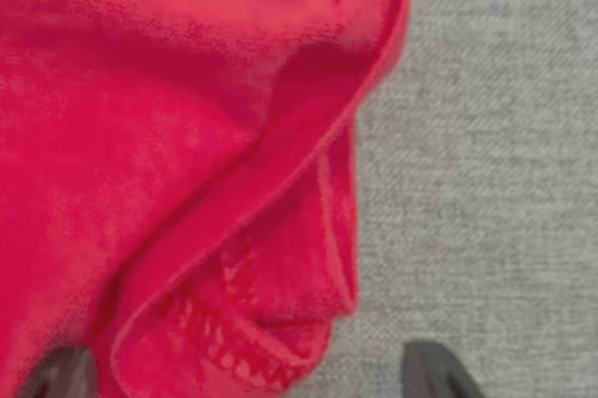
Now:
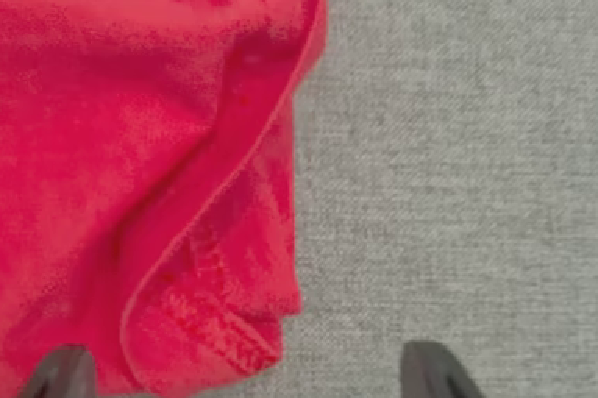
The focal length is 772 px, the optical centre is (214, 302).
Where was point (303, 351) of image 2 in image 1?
[367, 358]
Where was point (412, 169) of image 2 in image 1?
[494, 137]
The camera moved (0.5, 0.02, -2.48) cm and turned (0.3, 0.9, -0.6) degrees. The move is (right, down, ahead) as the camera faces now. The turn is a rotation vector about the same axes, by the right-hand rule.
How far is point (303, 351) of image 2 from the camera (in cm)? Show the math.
In image 1: (367, 358)
Lens distortion: small
With the camera's turn undone = (367, 358) rotated by (-0.3, -0.9, 0.6) degrees = (354, 363)
Shift in x = 354 - 303 = 51 px
Pixels from centre = 354 - 214 = 140 px
Depth = (focal length * move right - pixels from centre * move ahead) / shift = (772 * 0.5 - 140 * (-2.48)) / 51 = (386 - (-347.2)) / 51 = 733.2 / 51 = 14.4 cm
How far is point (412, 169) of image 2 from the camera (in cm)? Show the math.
In image 1: (494, 137)
Lens distortion: small
With the camera's turn undone = (494, 137) rotated by (-0.3, -0.9, 0.6) degrees = (482, 145)
Shift in x = 482 - 412 = 70 px
Pixels from centre = 482 - 214 = 268 px
Depth = (focal length * move right - pixels from centre * move ahead) / shift = (772 * 0.5 - 268 * (-2.48)) / 70 = (386 - (-664.64)) / 70 = 1050.64 / 70 = 15.0 cm
